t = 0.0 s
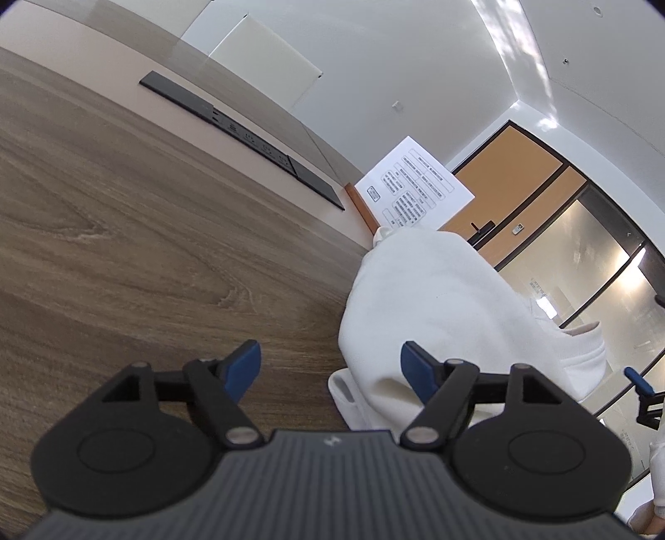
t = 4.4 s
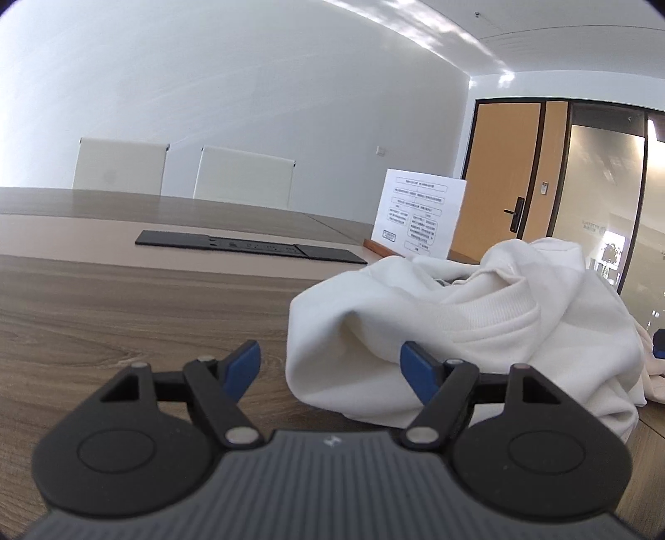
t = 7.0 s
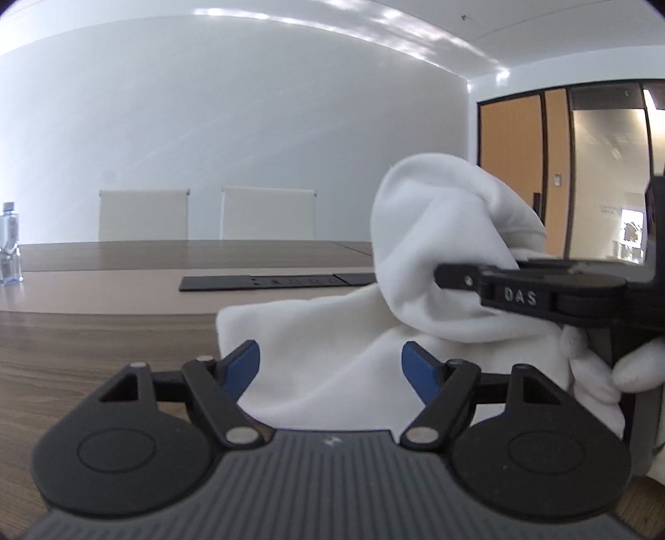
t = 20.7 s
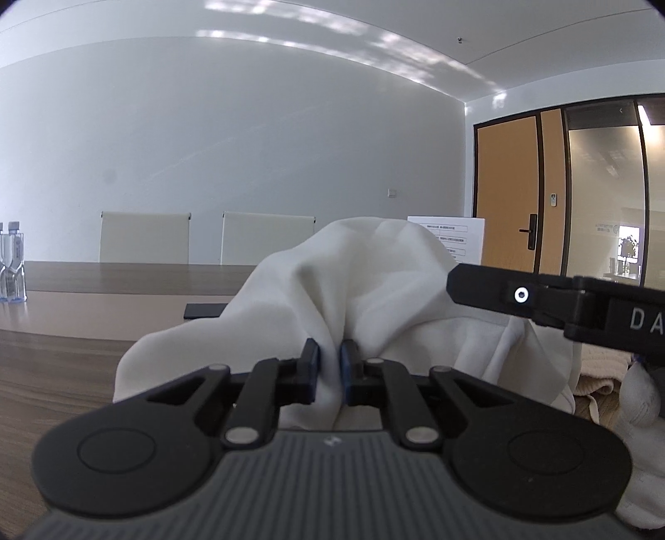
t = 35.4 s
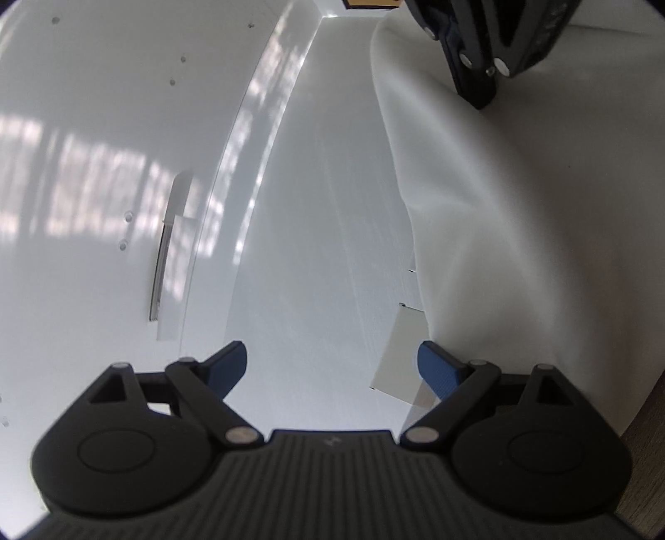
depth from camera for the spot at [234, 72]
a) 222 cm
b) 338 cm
a
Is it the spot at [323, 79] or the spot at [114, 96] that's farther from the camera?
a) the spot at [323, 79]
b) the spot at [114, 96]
a
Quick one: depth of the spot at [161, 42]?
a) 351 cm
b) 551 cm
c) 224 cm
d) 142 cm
d
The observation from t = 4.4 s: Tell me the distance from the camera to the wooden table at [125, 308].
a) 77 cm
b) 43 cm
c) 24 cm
c
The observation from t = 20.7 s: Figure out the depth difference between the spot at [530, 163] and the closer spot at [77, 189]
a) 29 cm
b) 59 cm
b
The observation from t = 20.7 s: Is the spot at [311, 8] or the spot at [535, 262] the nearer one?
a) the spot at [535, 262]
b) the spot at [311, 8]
b
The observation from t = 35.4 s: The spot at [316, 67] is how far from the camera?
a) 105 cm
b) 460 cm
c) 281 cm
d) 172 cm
c
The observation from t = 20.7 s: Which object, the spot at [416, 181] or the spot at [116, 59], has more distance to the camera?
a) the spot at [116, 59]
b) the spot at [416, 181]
b
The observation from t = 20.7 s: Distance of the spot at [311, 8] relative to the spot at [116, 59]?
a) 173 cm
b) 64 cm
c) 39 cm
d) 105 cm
a
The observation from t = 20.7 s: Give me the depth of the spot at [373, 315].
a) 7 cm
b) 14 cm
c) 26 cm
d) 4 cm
b
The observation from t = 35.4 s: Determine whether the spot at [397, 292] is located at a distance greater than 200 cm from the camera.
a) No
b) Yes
b
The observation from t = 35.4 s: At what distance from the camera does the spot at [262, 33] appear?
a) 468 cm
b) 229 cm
b
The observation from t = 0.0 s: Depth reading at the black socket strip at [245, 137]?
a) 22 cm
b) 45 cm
b
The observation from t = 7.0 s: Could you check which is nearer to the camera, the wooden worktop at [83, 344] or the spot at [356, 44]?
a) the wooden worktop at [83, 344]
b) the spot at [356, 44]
a
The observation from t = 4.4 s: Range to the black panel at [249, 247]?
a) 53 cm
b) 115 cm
a
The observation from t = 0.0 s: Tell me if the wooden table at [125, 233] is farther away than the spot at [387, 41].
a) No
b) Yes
a
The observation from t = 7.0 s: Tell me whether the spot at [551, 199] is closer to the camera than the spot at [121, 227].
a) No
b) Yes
a
